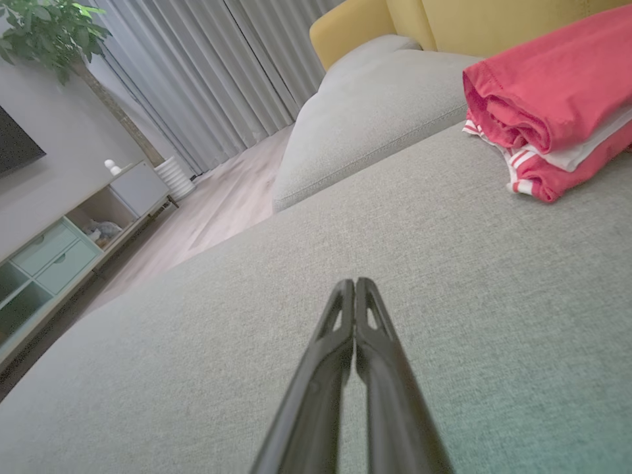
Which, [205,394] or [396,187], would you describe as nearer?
[205,394]

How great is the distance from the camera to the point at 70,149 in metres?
2.81

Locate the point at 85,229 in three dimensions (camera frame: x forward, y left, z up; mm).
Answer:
(2524, 1666, 50)

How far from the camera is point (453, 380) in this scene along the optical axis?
142mm

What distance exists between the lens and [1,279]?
1.82m

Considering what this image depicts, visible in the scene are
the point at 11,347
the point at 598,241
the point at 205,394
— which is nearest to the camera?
the point at 598,241

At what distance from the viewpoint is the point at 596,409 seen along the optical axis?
0.10m

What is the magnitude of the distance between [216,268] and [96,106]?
3.60 m

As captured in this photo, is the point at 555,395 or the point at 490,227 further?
the point at 490,227

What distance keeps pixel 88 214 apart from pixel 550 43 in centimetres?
314.1

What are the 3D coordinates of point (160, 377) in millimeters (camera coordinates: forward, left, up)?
(270, 127, -115)

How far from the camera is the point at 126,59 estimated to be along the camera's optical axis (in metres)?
3.55

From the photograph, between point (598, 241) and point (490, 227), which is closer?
point (598, 241)

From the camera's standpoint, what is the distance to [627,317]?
0.12 metres

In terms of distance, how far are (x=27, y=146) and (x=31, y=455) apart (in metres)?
2.87

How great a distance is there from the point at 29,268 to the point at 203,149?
2.39 metres

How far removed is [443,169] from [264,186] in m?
1.96

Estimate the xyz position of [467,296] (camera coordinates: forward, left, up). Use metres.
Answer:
(0.170, -0.084, -0.033)

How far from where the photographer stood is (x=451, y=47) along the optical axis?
3.715ft

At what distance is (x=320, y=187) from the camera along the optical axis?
0.63 m

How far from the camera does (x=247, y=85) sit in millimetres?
3555

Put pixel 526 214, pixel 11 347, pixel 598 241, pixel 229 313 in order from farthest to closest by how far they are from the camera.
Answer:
pixel 11 347 > pixel 229 313 > pixel 526 214 > pixel 598 241

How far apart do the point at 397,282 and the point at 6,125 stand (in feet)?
10.23
